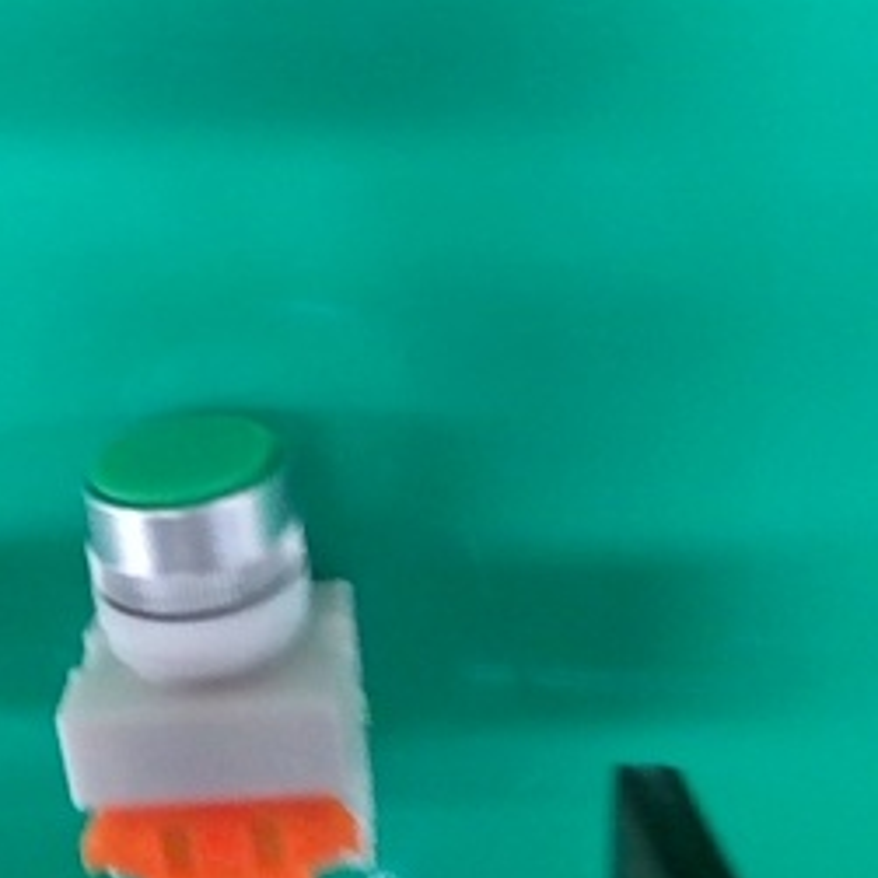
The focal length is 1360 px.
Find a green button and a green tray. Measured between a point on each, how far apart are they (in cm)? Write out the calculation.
Green button: at (173, 463), depth ≈ 17.4 cm
Green tray: at (792, 204), depth ≈ 17.4 cm
Difference in the image plane ≈ 8.6 cm
Depth difference = 17.4 - 17.4 = 0.0 cm
Distance = √(difference in the image plane² + depth difference²) = √(8.6² + 0.0²) = 8.6 cm
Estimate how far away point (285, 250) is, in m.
0.178
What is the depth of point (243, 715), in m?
0.168
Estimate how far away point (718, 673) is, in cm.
19.6
